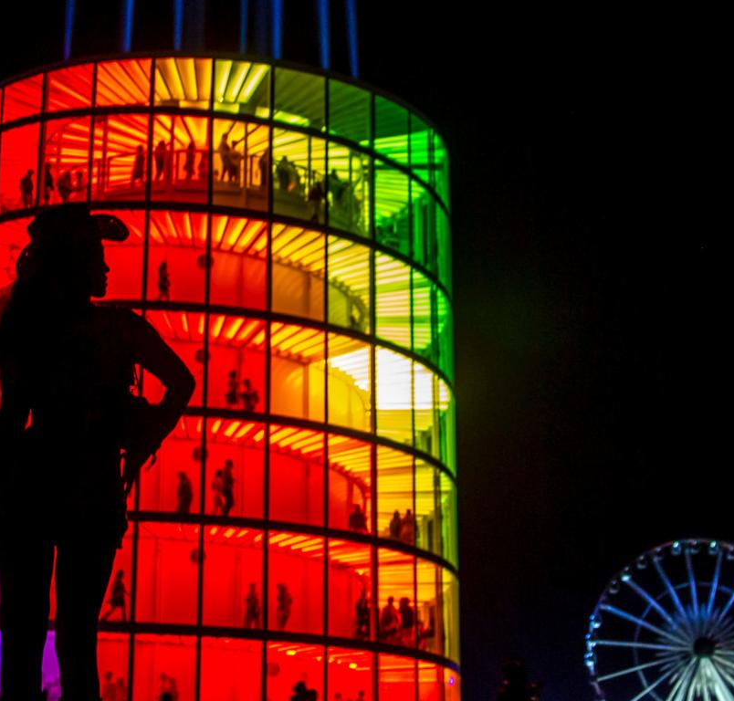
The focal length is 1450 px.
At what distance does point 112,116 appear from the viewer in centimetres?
3923

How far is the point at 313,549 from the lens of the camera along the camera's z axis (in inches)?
1538

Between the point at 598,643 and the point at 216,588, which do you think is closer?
the point at 216,588

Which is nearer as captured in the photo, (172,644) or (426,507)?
(172,644)

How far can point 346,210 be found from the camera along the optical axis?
41.4 metres

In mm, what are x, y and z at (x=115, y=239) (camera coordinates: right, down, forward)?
(-911, -402, 5252)

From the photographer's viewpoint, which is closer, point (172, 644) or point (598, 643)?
point (172, 644)

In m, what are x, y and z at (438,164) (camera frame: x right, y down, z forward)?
(2.27, -5.88, 45.76)

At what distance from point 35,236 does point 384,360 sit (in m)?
36.9

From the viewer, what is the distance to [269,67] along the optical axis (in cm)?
4092

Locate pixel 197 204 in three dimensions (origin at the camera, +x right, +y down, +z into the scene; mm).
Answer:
(-4501, -3870, 38500)

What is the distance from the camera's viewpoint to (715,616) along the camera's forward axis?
4715 centimetres

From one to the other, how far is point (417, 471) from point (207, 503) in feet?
25.6

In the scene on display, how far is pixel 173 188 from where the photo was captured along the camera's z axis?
39.2m

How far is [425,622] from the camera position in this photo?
133ft

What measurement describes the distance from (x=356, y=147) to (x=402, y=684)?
15187mm

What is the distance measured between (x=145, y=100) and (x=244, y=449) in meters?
10.6

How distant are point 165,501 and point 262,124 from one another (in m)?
10.8

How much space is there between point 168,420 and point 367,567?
35.9 m

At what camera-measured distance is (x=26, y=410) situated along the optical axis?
5023mm

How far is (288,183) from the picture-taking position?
4014cm
